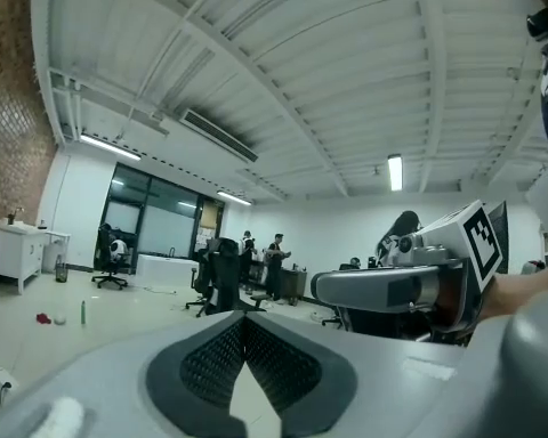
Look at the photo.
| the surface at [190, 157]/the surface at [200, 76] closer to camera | the surface at [200, 76] |
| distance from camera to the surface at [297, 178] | 13 ft |
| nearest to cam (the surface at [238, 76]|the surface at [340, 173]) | the surface at [238, 76] |
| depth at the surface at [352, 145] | 8 ft |
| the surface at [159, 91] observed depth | 5 ft |
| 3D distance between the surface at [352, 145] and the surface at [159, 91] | 9 ft |
